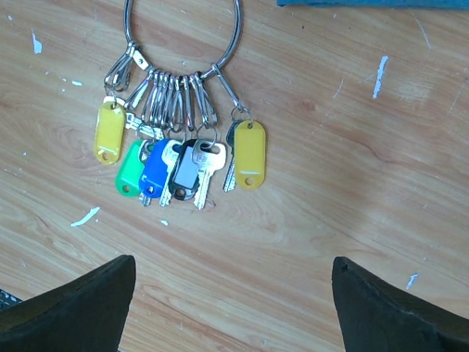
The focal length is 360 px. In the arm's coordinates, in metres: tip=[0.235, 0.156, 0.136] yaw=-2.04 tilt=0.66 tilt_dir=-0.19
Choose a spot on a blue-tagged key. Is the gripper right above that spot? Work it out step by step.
Blue-tagged key: at (154, 176)
Going straight down, the gripper lands at: (273, 207)
Error right in the image ≈ -0.090 m
Error up in the image ≈ 0.021 m
Image right, in the arm's axes = (cos(yaw), sin(yaw)) = (cos(-2.04), sin(-2.04)) = (-0.452, -0.892)
Image up, in the arm's axes = (-sin(yaw), cos(yaw)) = (0.892, -0.452)
Move = error right × image right + error up × image up = -0.090 × (-0.452, -0.892) + 0.021 × (0.892, -0.452) = (0.059, 0.071) m
Goal = tip + move = (0.235, 0.156) + (0.059, 0.071) = (0.294, 0.227) m
Distance to move = √(0.059² + 0.071²) = 0.092 m
Lined up (within 0.02 m)? 0.092 ≥ 0.02, so no
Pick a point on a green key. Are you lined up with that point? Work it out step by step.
Green key: at (132, 169)
Going straight down, the gripper lands at: (273, 207)
Error right in the image ≈ -0.110 m
Error up in the image ≈ 0.026 m
Image right, in the arm's axes = (cos(yaw), sin(yaw)) = (cos(-2.04), sin(-2.04)) = (-0.452, -0.892)
Image up, in the arm's axes = (-sin(yaw), cos(yaw)) = (0.892, -0.452)
Move = error right × image right + error up × image up = -0.110 × (-0.452, -0.892) + 0.026 × (0.892, -0.452) = (0.073, 0.086) m
Goal = tip + move = (0.235, 0.156) + (0.073, 0.086) = (0.308, 0.242) m
Distance to move = √(0.073² + 0.086²) = 0.113 m
Lined up (within 0.02 m)? 0.113 ≥ 0.02, so no
